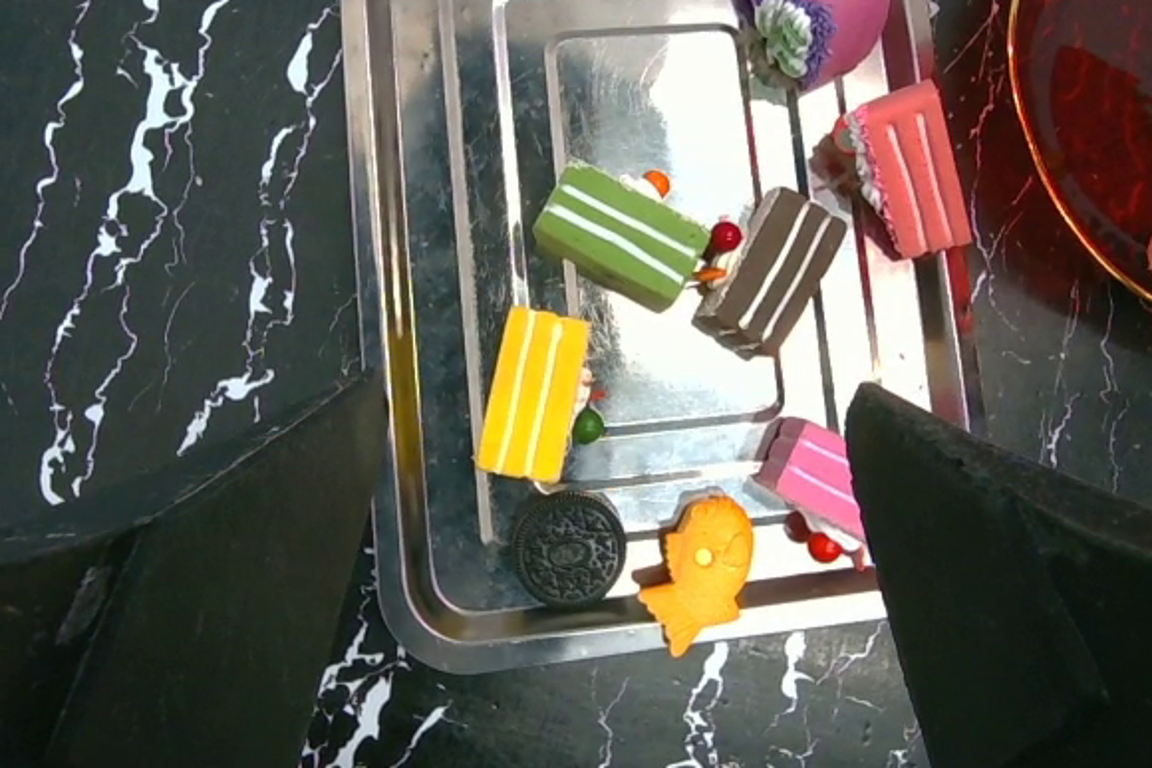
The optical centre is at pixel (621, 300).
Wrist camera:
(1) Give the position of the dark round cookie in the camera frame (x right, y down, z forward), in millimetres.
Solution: [-21, 95, 307]
